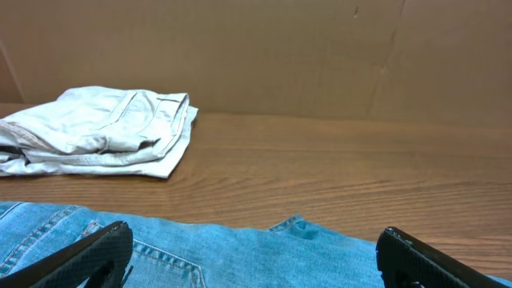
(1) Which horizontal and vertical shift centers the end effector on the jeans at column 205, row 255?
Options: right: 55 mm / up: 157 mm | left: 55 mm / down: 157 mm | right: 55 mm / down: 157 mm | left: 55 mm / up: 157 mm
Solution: left: 55 mm / down: 157 mm
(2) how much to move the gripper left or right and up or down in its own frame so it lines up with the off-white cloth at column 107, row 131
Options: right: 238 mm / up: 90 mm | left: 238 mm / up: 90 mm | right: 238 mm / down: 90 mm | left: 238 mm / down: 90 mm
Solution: left: 238 mm / down: 90 mm
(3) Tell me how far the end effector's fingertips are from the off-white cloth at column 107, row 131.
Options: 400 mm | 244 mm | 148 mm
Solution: 400 mm
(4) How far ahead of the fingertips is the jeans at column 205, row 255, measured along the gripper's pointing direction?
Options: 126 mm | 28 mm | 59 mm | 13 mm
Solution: 126 mm
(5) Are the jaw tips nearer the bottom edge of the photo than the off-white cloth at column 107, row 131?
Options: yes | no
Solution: yes
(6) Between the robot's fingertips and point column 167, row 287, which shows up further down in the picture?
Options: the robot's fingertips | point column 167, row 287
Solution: point column 167, row 287
